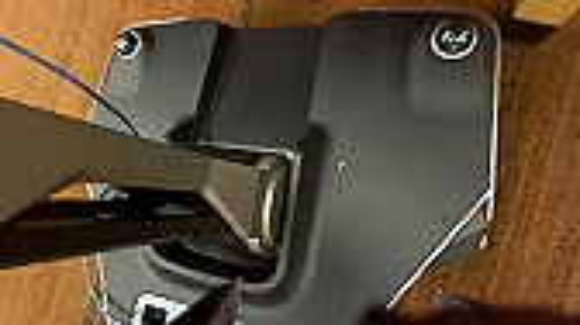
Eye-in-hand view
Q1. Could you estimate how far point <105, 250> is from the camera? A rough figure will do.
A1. The estimated depth of point <105, 250> from the camera is 8 in.

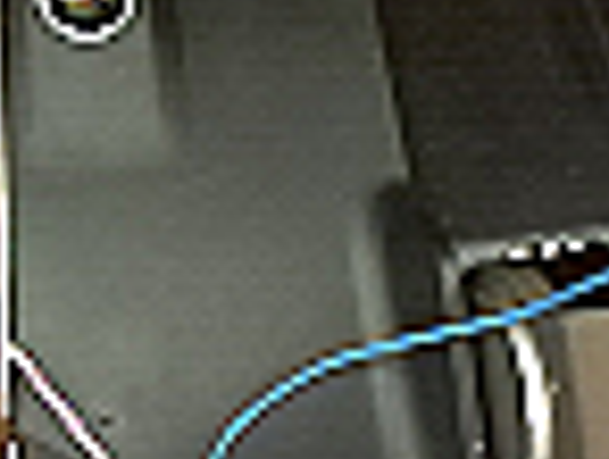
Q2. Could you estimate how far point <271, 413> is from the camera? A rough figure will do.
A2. The estimated depth of point <271, 413> from the camera is 16 in.

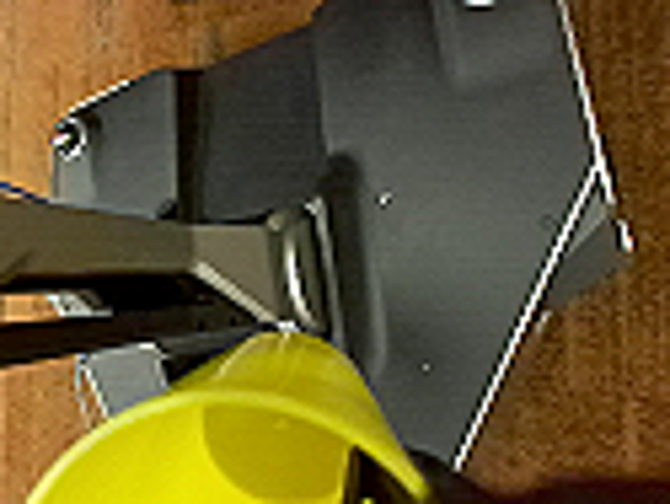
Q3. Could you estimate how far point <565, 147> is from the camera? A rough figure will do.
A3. The estimated depth of point <565, 147> from the camera is 16 in.

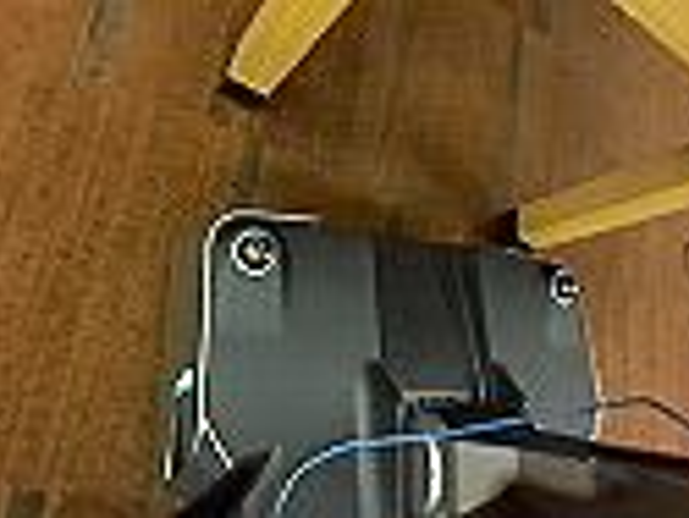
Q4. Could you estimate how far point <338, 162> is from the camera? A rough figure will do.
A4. The estimated depth of point <338, 162> from the camera is 41 in.

